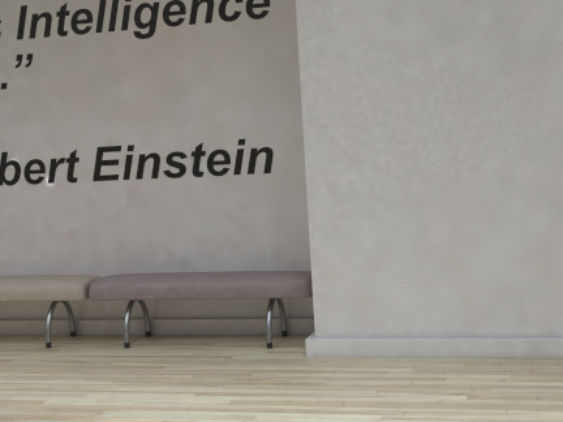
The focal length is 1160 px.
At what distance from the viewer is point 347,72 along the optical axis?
8.33 meters

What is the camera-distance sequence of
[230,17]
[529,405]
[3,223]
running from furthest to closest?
[3,223], [230,17], [529,405]

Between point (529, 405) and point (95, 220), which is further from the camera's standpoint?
point (95, 220)

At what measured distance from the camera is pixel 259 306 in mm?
9537

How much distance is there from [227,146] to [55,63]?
1.70 meters

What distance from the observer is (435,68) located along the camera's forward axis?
818 cm

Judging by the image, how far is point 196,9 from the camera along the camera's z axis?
944 cm

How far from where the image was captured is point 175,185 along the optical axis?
9.62 metres

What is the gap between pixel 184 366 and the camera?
27.5ft

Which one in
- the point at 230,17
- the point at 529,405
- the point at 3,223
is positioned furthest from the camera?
the point at 3,223

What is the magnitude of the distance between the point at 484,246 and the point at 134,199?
3064 mm

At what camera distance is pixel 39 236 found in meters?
9.96

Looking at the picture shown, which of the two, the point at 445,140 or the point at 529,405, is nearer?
the point at 529,405

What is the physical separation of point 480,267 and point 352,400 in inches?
63.6

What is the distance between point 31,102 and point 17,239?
1.20 m

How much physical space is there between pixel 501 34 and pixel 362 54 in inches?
38.1

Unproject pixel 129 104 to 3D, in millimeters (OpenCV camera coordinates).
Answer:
(-1280, -895, 9655)

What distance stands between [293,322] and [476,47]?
273 centimetres

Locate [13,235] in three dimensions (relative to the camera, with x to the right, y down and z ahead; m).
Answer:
(-2.34, 0.21, 10.02)

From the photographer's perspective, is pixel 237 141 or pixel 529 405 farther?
pixel 237 141

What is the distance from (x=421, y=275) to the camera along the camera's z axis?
8.34 metres

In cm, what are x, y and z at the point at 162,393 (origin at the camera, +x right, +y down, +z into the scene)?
(-78, 119, 757)

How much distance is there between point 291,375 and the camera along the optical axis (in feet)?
26.0
